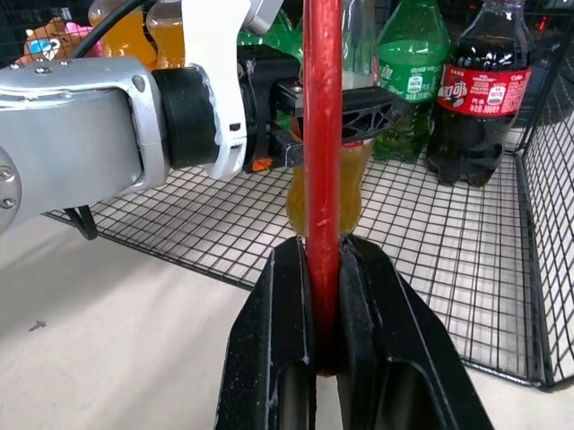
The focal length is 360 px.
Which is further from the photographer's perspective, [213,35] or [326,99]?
[213,35]

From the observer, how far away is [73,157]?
0.14m

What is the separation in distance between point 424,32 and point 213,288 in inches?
10.21

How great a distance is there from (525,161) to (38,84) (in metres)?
0.40

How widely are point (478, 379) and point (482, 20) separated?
0.25 meters

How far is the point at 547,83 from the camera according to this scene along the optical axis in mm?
319

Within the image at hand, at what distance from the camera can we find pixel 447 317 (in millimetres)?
216

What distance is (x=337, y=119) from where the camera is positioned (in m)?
0.07

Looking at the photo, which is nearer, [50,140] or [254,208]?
[50,140]

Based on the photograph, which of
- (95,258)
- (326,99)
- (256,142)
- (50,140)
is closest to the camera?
(326,99)

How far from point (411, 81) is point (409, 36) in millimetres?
35

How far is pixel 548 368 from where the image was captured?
0.611 ft

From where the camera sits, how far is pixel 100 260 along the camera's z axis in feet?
0.88

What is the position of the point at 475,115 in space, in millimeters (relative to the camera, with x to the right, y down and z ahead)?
(155, -79, 284)

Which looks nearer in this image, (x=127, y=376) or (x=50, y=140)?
(x=50, y=140)

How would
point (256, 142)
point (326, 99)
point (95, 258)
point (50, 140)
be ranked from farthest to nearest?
point (95, 258) > point (256, 142) > point (50, 140) > point (326, 99)

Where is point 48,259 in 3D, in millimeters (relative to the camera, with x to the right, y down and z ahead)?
(-179, 35, 271)

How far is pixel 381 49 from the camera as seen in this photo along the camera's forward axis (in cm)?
29.8

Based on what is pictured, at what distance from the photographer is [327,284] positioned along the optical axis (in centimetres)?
7.5

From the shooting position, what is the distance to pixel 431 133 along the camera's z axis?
1.088 ft

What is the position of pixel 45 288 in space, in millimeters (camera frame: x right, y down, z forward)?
(-167, 53, 249)

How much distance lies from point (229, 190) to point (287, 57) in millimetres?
176

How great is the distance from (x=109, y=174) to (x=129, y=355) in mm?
114
